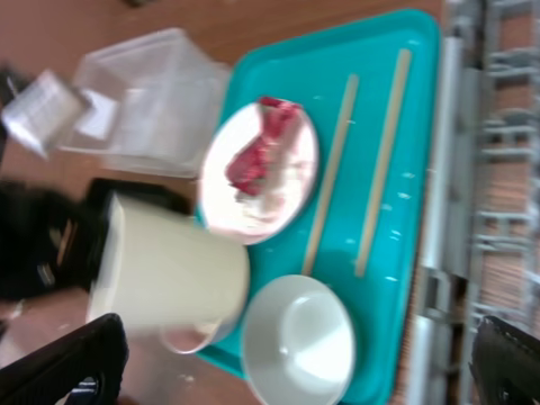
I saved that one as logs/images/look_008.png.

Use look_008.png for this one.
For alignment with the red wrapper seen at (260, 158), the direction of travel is left.
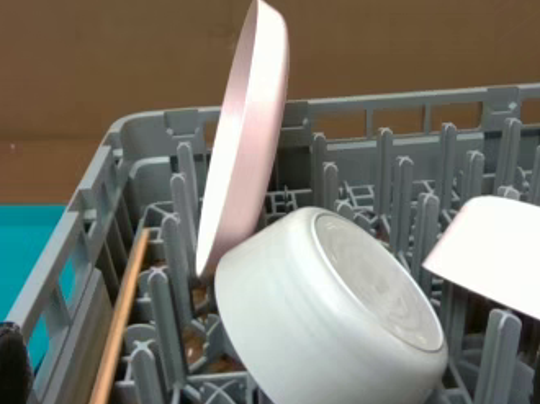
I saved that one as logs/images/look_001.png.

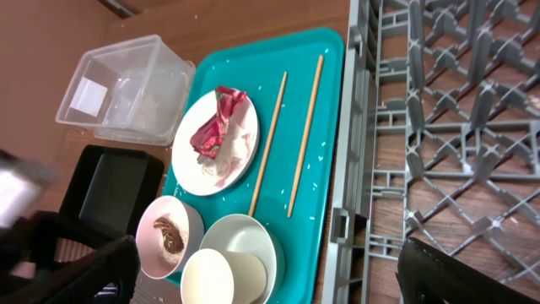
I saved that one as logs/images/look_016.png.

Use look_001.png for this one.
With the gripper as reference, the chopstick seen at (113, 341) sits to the left.
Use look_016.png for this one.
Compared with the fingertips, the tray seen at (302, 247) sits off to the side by 4.2 cm to the right.
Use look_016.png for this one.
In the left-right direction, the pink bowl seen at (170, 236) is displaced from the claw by 15.4 cm to the left.
